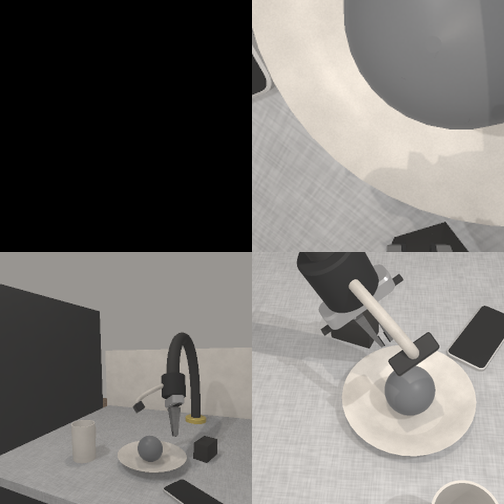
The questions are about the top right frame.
Seen from the camera, point <377, 220> lies further off than the ball near <473, 3> by about 15.7 cm.
Out of point <291, 224> and point <294, 67>, the one further from the camera is point <291, 224>.
The distance from the camera to point <255, 159> is 24.3 cm.
Point <408, 175> has a depth from the camera of 17.0 cm.
